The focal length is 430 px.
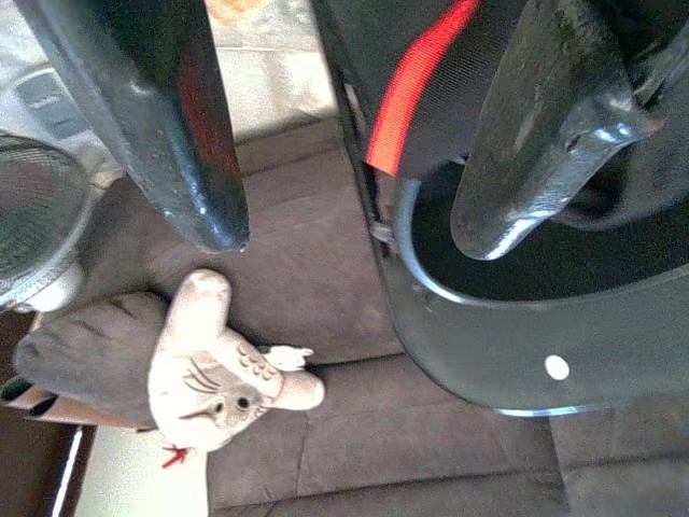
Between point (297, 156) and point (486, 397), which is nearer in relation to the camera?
point (486, 397)

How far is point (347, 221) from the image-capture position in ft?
2.36

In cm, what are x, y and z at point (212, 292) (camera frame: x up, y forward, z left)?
(-4.8, 72.9, 22.6)

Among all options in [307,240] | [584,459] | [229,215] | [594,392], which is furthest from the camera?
[584,459]

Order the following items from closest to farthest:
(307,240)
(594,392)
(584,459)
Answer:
(594,392), (307,240), (584,459)

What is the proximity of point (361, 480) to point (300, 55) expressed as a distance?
0.97 meters

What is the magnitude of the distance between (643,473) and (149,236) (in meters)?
1.13

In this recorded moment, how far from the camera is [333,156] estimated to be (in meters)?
0.79

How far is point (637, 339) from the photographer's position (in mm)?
392

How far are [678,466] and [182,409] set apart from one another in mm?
1008

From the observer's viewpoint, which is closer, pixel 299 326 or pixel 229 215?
pixel 229 215

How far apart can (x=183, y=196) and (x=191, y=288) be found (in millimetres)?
698

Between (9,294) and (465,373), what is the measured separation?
25.87 inches

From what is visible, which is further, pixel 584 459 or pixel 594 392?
pixel 584 459

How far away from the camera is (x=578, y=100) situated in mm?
59

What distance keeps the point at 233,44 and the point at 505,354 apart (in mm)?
808

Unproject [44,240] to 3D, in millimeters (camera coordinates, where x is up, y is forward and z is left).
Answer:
(37, 664, 472)

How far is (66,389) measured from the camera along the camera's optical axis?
0.77 m

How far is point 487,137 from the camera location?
81 millimetres

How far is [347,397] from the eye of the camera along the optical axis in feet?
3.37

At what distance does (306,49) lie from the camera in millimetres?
890

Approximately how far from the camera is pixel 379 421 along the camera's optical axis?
1001 millimetres

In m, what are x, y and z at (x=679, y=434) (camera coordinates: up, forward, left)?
(-0.359, 0.885, -0.706)
